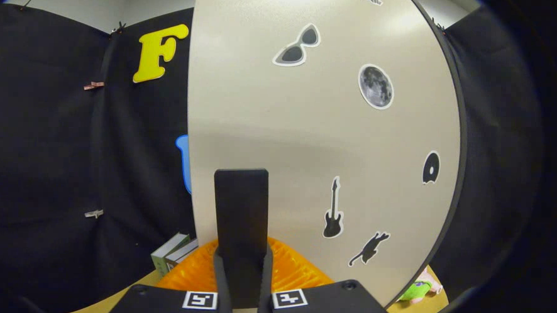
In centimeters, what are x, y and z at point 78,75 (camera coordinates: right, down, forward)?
(-90.6, -44.1, 53.9)

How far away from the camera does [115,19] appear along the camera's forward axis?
0.68 m

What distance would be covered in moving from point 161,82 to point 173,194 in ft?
1.72

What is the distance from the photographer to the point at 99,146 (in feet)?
2.11

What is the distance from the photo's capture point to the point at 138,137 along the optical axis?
2.217ft

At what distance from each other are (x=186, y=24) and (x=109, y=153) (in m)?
0.76

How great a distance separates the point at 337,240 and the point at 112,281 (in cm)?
112.4

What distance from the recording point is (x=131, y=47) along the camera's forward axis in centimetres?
67.6

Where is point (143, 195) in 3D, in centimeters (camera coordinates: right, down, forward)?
(-52.8, 18.8, 68.1)

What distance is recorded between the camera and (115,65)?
0.67 metres

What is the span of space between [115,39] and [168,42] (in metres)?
0.39

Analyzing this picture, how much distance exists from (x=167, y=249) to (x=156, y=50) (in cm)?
90.4

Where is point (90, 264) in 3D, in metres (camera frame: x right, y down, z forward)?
(-0.821, 0.600, 0.507)

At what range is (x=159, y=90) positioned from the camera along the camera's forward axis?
2.256ft

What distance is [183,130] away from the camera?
0.70 metres

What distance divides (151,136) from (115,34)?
2.549 ft

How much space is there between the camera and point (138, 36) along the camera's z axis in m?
0.68

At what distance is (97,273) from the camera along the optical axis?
1.703 feet
